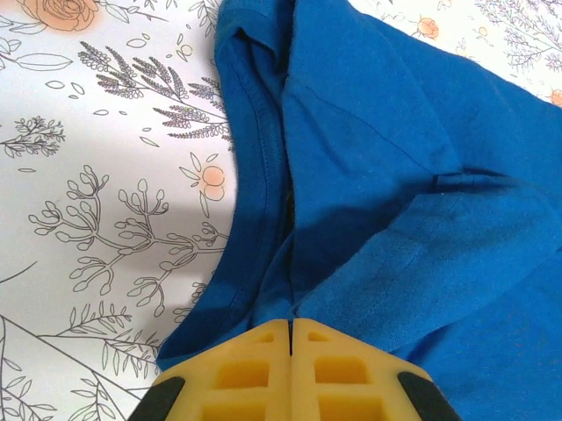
Let me know the depth of the blue cloth @ (395,175). Use inches. Leave out the unit.
7.2

How far back from the lens is the spot at (153,367)? Use inches. Leave out the unit.
5.6

distance from camera to the spot at (205,374)? Use inches. Leave out the unit.
2.5

Which one is closer up, the spot at (91,271) or the spot at (407,175)?
spot at (91,271)

What's the z-distance of the spot at (75,400) from the camera? Use inches. Leave out the unit.
5.1

Straight-line distance, the blue cloth @ (395,175) to the spot at (137,185)? Use inches. Leave out the unit.
5.1

The spot at (158,327) is how far from the camera? Use inches. Leave out the unit.
5.7

Camera-to-spot at (137,185) range? Use inches. Leave out the unit.
6.0

